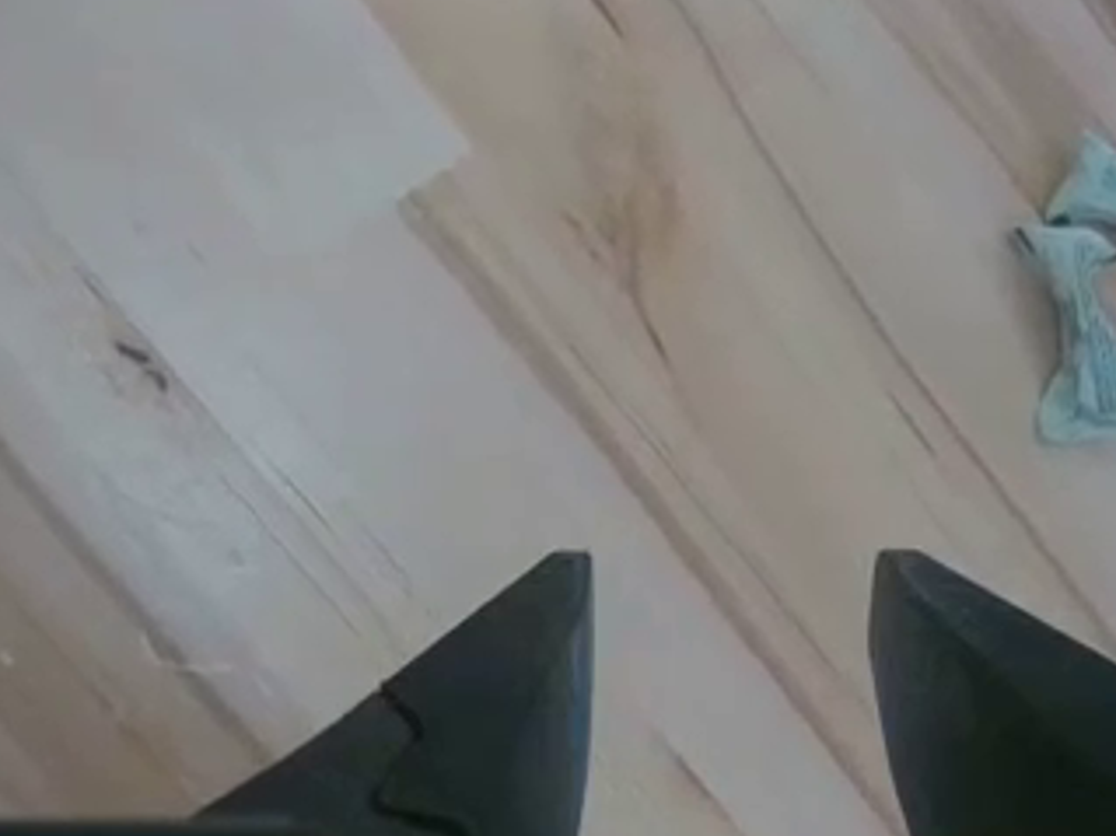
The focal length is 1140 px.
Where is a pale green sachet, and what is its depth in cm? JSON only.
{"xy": [1107, 404], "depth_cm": 26.0}
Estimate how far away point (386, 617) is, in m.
0.188
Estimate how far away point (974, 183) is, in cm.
26.9
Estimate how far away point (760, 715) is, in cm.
21.3
